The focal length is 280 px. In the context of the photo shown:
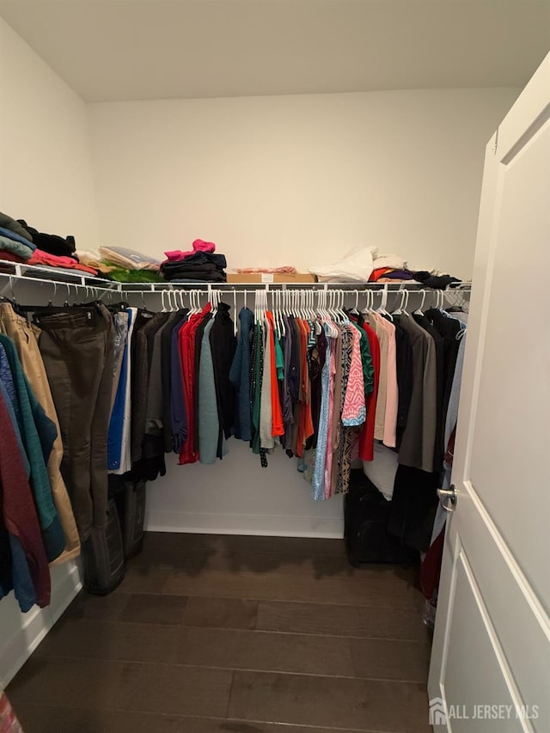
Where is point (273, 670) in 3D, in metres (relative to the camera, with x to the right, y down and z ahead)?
(-0.01, 1.40, 1.29)

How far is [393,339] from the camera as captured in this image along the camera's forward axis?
4.39 feet

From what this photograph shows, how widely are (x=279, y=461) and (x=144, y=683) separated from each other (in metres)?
1.21

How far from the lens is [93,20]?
1251mm

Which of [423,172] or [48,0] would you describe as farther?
[423,172]

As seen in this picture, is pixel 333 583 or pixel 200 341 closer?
pixel 200 341

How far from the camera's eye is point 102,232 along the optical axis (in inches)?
73.2

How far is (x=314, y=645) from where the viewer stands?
138 cm

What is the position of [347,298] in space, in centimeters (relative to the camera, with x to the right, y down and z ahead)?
(47, -44, 182)

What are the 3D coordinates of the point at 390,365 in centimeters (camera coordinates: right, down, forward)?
(55, 0, 133)

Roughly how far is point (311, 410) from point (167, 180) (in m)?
1.68

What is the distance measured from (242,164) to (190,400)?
1481 mm

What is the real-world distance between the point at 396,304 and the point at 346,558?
1696mm

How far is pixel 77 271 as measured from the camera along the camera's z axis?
1283 mm

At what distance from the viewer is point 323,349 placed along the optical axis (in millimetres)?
1379

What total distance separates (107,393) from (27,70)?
1660 mm

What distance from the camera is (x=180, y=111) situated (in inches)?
67.6

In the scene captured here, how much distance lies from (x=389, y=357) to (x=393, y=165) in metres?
1.25

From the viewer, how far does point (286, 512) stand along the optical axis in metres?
2.05

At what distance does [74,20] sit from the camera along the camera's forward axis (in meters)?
1.26

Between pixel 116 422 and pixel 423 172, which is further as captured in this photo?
pixel 423 172
